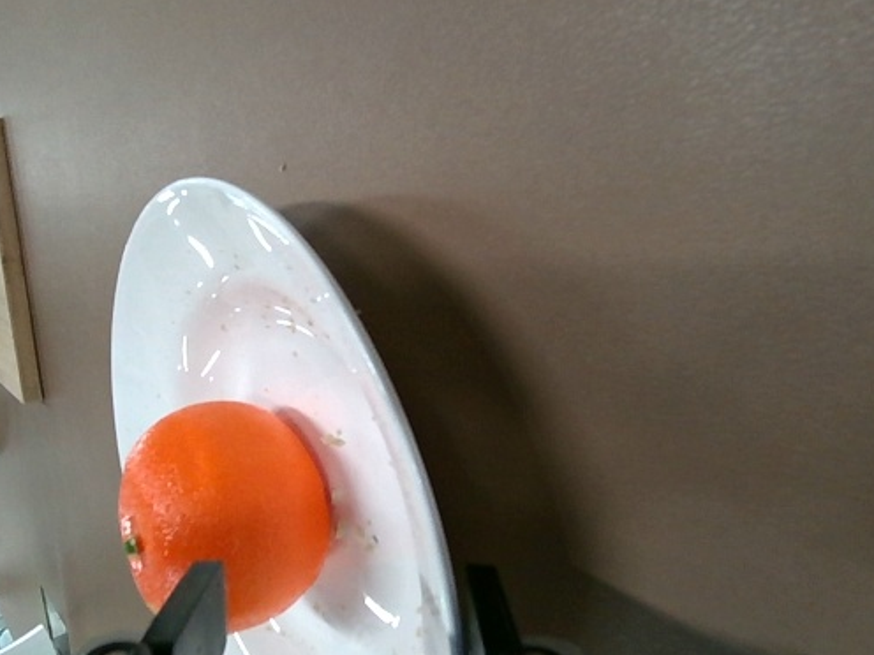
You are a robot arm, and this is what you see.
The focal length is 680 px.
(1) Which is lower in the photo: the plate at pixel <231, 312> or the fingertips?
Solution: In the photo, the fingertips appear lower than the plate at pixel <231, 312>.
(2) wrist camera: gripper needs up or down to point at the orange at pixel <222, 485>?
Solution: Go up.
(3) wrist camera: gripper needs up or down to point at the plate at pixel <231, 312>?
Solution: Go up.
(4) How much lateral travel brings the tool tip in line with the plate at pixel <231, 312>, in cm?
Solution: Approximately 4.3cm left.
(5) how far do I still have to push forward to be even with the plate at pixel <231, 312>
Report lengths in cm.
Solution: Approximately 8.0cm.
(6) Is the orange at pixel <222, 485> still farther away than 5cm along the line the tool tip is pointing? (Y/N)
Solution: N
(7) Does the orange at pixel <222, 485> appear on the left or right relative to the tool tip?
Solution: I'd say left.
